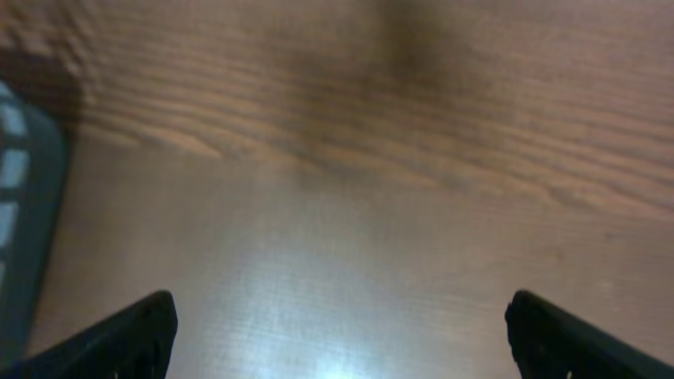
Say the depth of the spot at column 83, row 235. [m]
0.248
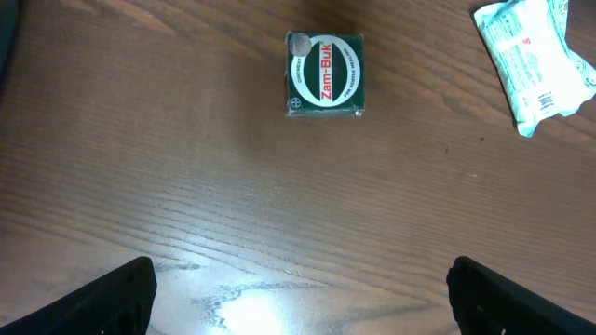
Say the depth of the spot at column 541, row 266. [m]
0.299
